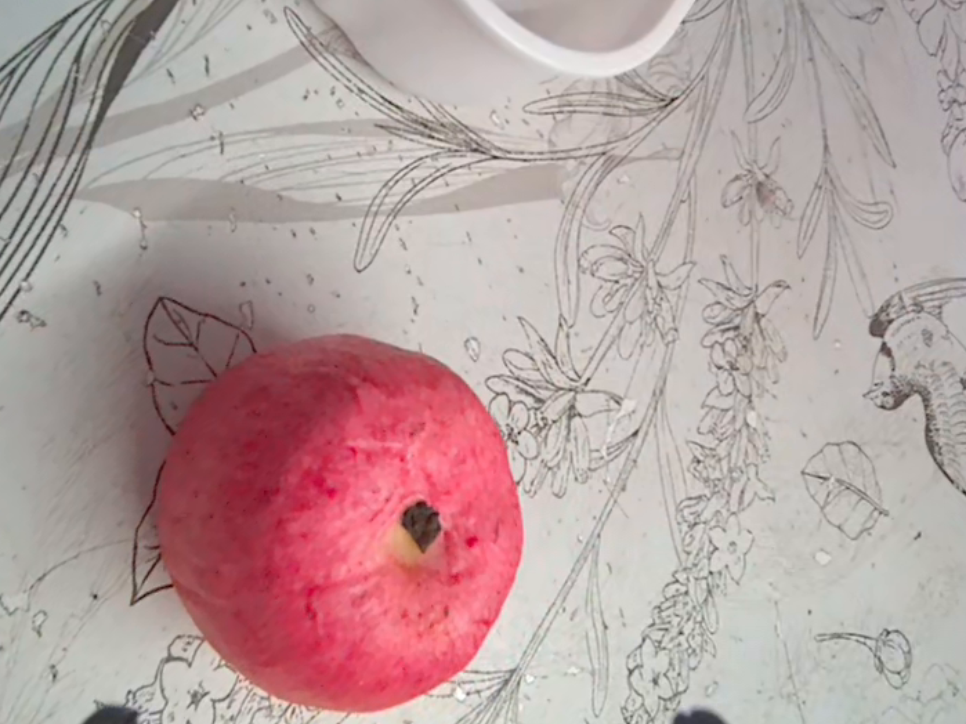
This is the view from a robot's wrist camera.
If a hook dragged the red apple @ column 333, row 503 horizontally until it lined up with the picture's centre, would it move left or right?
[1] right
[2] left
[1]
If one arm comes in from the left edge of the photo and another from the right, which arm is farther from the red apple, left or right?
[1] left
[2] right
[2]
